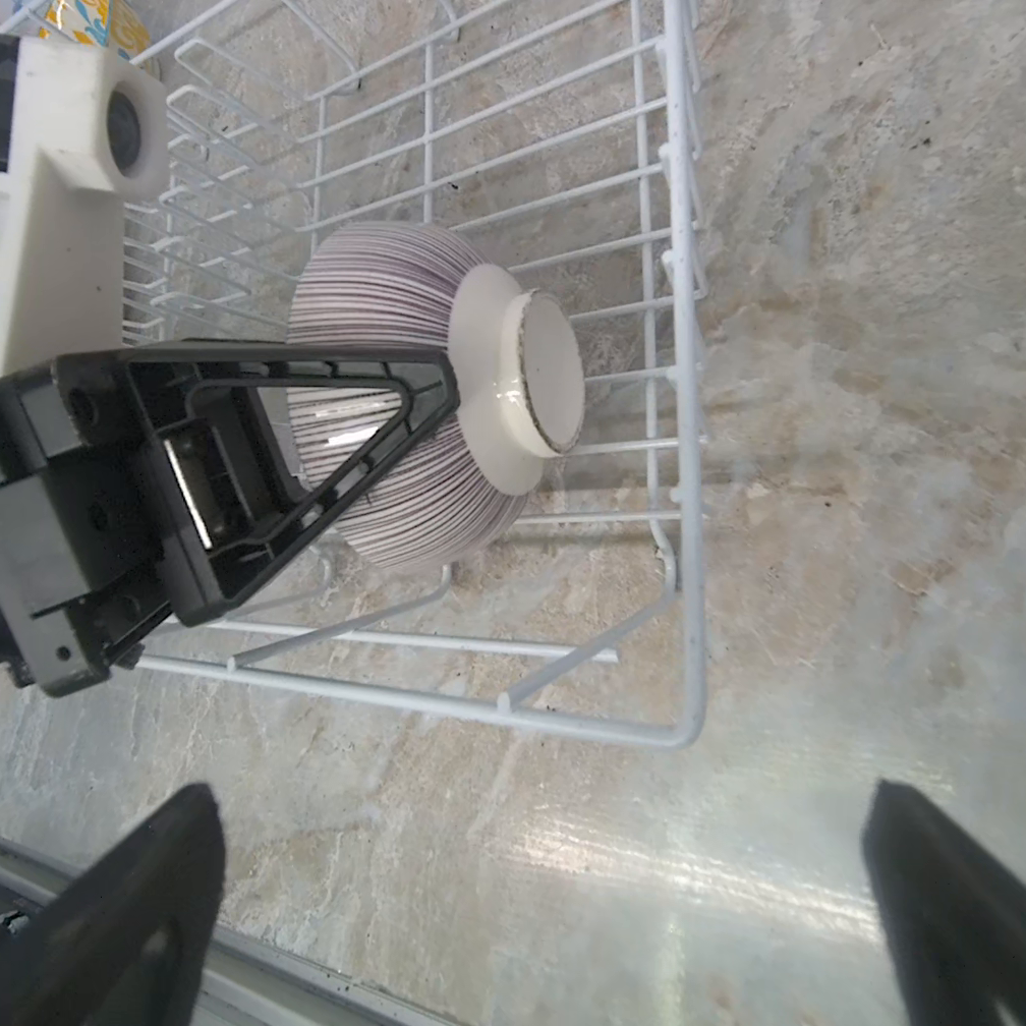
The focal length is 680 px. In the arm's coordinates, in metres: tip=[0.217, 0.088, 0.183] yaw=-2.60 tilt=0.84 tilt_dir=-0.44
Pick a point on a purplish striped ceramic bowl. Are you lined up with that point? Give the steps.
Purplish striped ceramic bowl: at (382, 287)
Spot straight below the gripper: (795, 673)
Gap right in the image ≈ -0.087 m
Gap up in the image ≈ 0.111 m
Image right, in the arm's axes = (cos(yaw), sin(yaw)) = (cos(-2.60), sin(-2.60)) = (-0.857, -0.516)
Image up, in the arm's axes = (-sin(yaw), cos(yaw)) = (0.516, -0.857)
Move = gap right × image right + gap up × image up = -0.087 × (-0.857, -0.516) + 0.111 × (0.516, -0.857) = (0.132, -0.050) m
Target = tip + move = (0.217, 0.088) + (0.132, -0.050) = (0.349, 0.038) m
Length of the move = √(0.132² + (-0.050)²) = 0.141 m
Lined up (within 0.02 m)? 0.141 ≥ 0.02, so no
